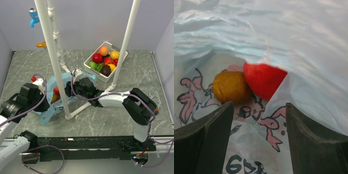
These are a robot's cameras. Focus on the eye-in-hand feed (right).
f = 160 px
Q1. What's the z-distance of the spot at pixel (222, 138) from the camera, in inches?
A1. Roughly 4.5 inches.

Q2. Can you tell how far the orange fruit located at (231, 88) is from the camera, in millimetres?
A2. Roughly 223 millimetres.

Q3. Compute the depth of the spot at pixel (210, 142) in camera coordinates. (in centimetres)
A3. Roughly 9.1 centimetres.

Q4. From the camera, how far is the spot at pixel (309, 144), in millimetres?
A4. Roughly 70 millimetres.

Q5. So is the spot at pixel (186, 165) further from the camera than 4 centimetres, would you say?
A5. Yes.

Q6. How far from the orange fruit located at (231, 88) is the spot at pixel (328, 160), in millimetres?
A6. Roughly 183 millimetres.

